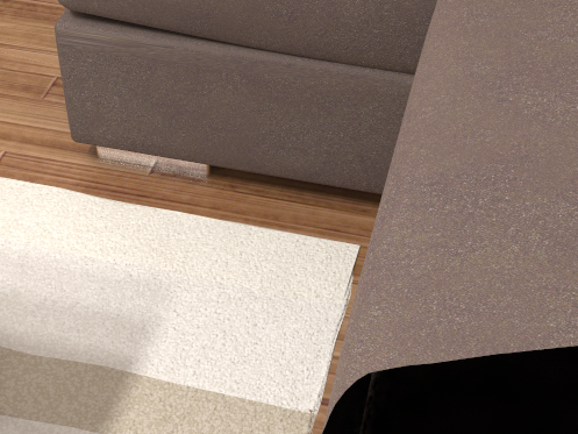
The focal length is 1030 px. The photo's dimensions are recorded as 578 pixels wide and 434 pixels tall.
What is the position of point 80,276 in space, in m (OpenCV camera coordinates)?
(-0.35, 0.10, 1.71)

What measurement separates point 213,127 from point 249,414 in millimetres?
538

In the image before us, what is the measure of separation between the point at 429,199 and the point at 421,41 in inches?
24.3

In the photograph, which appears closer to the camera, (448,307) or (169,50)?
(448,307)

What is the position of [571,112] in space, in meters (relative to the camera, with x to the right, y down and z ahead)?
(0.30, -0.11, 1.11)

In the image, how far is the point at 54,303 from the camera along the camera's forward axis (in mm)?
1653

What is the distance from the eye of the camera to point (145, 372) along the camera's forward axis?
5.09 ft

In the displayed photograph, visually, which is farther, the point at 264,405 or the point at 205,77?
the point at 205,77

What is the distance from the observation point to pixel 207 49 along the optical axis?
1.70m

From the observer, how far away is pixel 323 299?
1.68m

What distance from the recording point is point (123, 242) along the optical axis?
5.79 ft

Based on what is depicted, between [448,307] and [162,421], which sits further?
[162,421]

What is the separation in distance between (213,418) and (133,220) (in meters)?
0.46

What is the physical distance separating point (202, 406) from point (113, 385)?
0.14 meters

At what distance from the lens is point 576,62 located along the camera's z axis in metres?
1.19

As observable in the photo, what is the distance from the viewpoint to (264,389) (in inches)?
60.6

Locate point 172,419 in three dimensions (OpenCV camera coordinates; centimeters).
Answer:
(-17, 30, 149)

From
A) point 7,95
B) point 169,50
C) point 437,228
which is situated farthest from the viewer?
point 7,95

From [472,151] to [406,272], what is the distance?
189 millimetres

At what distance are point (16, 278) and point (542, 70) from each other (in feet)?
3.07

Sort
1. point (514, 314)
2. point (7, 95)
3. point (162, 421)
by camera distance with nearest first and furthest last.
point (514, 314) < point (162, 421) < point (7, 95)

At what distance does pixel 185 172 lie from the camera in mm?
1925

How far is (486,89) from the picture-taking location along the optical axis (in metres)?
1.16
